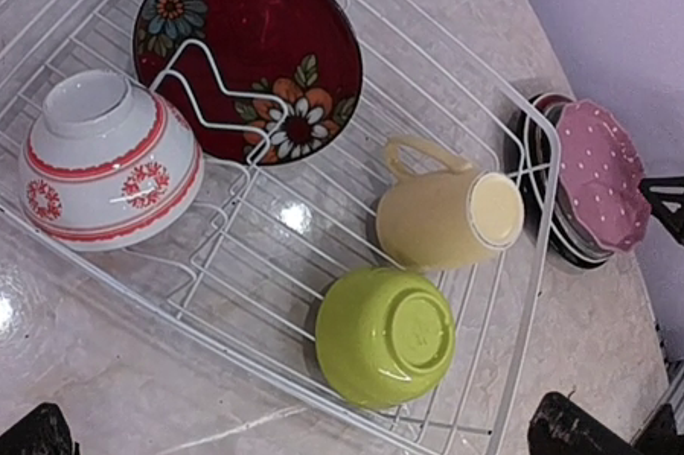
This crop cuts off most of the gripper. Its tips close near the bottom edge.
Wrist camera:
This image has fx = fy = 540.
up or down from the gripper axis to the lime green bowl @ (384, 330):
Down.
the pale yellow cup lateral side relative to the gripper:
Right.
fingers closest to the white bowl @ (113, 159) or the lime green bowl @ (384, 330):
The white bowl.
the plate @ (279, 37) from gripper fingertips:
27.3cm.
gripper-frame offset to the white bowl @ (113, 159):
8.8cm to the left, then 2.1cm down, then 17.0cm forward.
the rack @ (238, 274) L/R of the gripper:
Left.
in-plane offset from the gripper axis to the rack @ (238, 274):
4.0cm to the left, then 15.4cm down.
